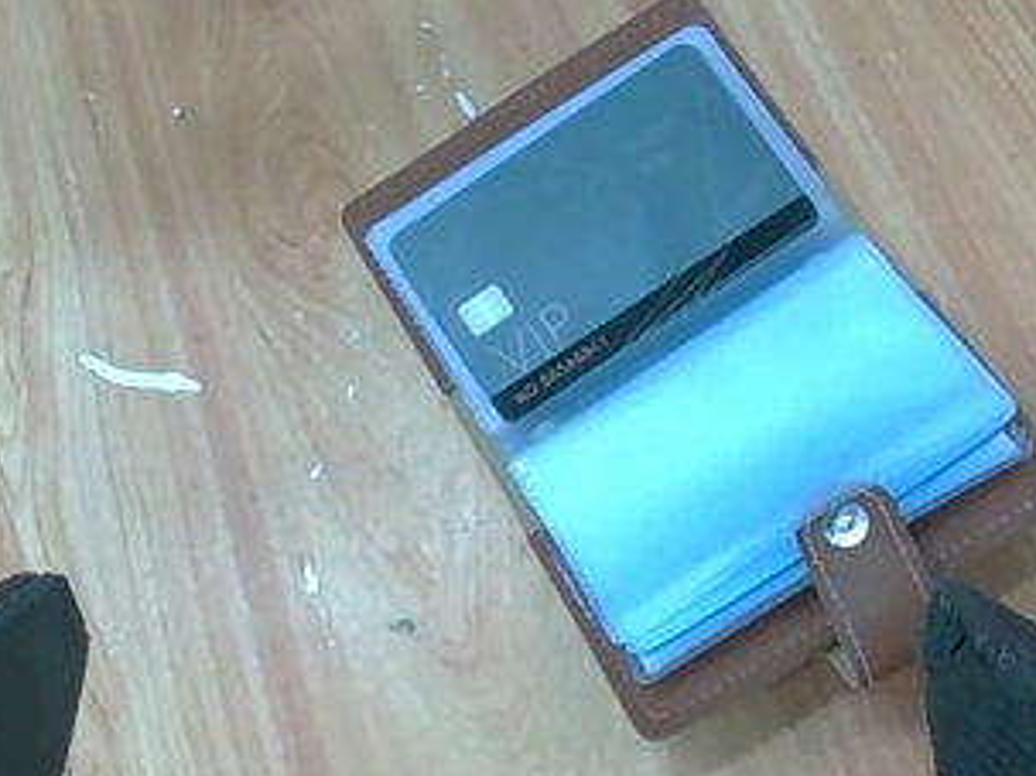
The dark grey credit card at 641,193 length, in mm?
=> It comes to about 88 millimetres.
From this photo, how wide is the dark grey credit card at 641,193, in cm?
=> 5.6 centimetres, roughly.
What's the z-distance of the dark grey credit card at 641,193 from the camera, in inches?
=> The depth is 13.3 inches.
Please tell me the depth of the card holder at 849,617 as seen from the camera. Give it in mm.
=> The camera is 289 millimetres from the card holder at 849,617.
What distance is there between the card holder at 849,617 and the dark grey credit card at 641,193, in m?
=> Around 0.110 metres.
